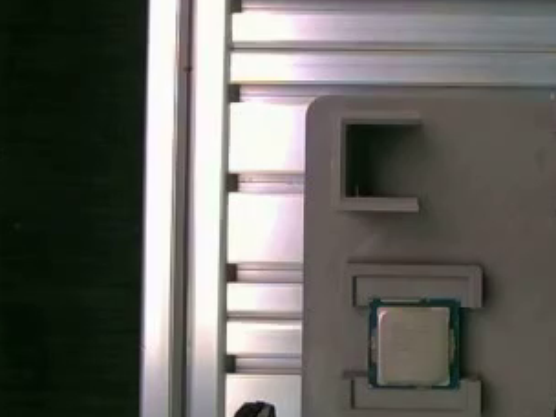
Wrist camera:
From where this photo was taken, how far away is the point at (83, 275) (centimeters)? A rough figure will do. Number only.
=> 125
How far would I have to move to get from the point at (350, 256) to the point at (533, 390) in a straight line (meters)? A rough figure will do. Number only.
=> 0.10
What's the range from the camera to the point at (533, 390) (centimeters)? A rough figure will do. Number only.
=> 31
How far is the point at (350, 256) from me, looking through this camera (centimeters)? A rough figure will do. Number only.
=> 31
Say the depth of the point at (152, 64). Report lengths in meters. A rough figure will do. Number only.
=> 0.33
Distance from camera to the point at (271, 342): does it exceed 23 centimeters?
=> Yes.
